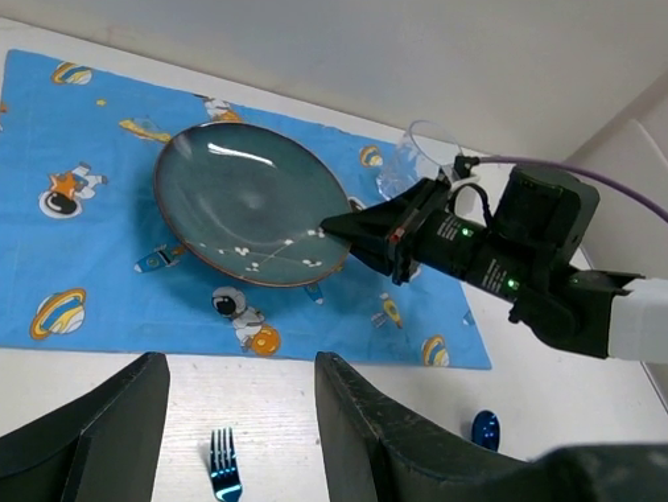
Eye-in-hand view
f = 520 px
Can you estimate how wide the plate actually is?
Answer: 21.2 cm.
the plate vs the fork, which is further away
Answer: The plate.
